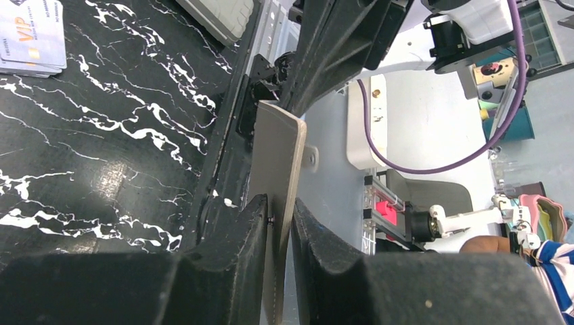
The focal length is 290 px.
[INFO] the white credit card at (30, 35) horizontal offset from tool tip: 272 mm to the left
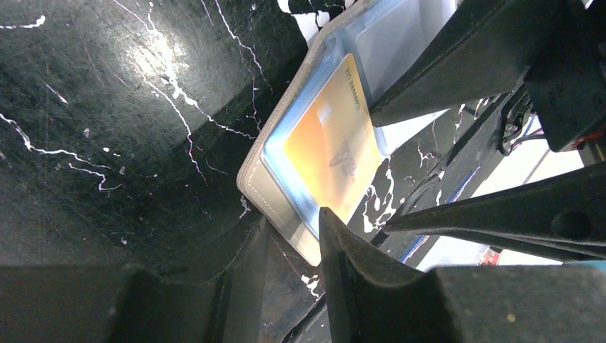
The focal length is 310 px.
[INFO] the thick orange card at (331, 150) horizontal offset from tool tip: 19 mm to the right
